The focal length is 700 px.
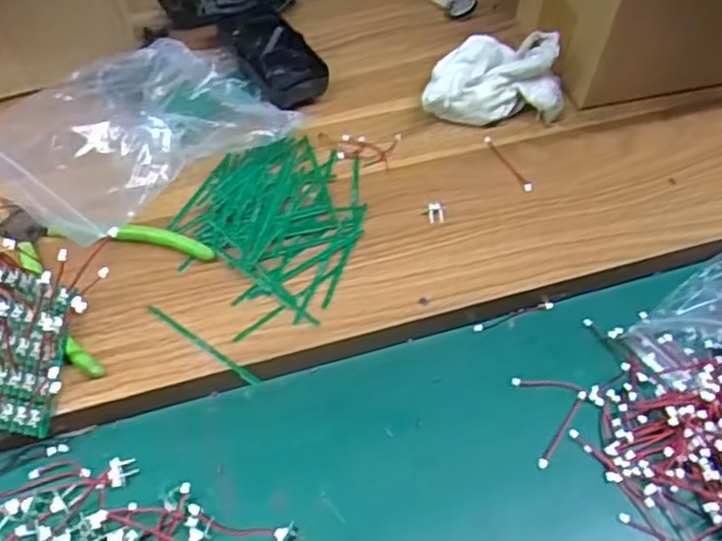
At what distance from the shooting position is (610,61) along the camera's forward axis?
514 millimetres

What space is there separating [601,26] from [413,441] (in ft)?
1.045

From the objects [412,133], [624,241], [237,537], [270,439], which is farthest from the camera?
[412,133]

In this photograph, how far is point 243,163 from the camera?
0.490 metres

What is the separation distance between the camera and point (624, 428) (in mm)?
420

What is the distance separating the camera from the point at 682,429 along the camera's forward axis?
409mm

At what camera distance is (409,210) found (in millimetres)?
481

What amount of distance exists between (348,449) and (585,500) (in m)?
0.138

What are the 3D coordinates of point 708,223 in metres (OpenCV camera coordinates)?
(0.242, -0.033, 0.485)

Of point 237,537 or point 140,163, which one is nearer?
point 237,537

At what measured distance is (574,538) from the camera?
384mm

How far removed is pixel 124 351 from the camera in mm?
405

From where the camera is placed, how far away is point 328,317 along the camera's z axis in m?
0.428

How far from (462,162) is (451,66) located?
0.262 ft

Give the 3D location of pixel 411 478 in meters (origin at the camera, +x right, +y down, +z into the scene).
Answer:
(0.029, 0.118, 0.396)

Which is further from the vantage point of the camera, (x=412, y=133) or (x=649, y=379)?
(x=412, y=133)

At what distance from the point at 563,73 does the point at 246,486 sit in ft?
1.265

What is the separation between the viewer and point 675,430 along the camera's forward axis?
1.347 ft

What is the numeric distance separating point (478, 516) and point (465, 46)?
349 millimetres

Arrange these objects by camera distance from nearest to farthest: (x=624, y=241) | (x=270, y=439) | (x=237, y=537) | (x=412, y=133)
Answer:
(x=237, y=537), (x=270, y=439), (x=624, y=241), (x=412, y=133)

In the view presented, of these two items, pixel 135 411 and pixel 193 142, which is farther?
pixel 193 142

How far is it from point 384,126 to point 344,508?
11.10 inches

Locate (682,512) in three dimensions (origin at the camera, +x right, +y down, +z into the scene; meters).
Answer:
(0.182, 0.137, 0.394)
